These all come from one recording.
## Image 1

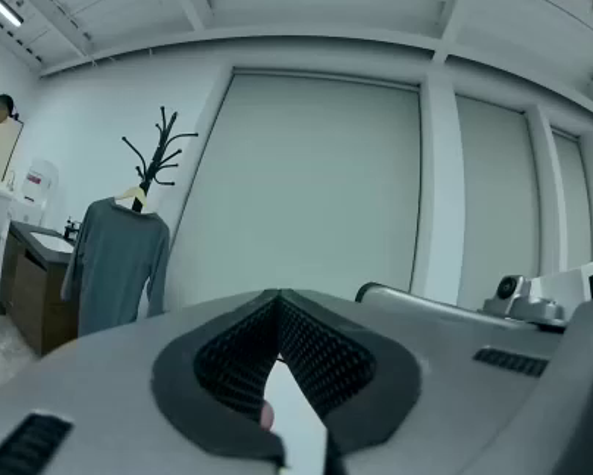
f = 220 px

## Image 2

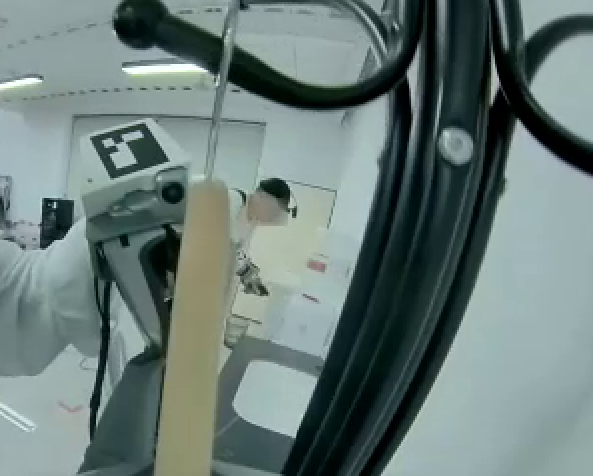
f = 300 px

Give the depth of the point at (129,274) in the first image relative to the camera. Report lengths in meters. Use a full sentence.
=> Seen from the camera, the point at (129,274) in the first image lies at a depth of 0.90 meters.
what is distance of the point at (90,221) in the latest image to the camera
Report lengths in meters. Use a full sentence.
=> The distance from the camera to the point at (90,221) in the latest image is 0.21 meters.
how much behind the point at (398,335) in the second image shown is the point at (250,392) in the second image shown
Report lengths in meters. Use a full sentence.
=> The camera's distance to the point at (250,392) in the second image shown is greater than its distance to the point at (398,335) in the second image shown by 0.79 meters.
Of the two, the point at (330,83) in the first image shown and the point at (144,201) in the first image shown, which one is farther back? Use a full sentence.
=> Of the pair the point at (330,83) in the first image shown and the point at (144,201) in the first image shown, the one farther out is the point at (330,83) in the first image shown.
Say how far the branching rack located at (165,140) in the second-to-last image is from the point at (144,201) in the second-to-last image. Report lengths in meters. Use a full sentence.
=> The estimated distance from the point at (144,201) in the second-to-last image to the branching rack located at (165,140) in the second-to-last image is 0.37 meters.
